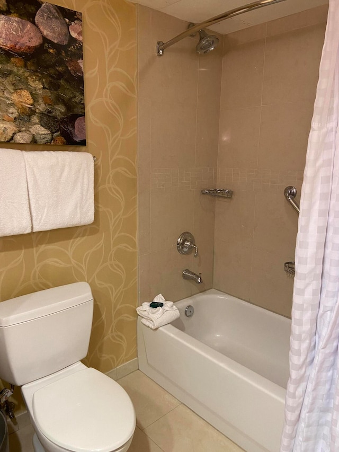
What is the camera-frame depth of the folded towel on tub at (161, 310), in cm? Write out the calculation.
Edges: (141, 321), (174, 303)
Physical span across the view ≈ 23.2 cm
Span in the image = √((174 - 141)² + (321 - 303)²) = 38 px
Focal length ≈ 330 px
Distance = focal length × physical span / span in the image = 330 × 23.2 / 38 = 201.5 cm
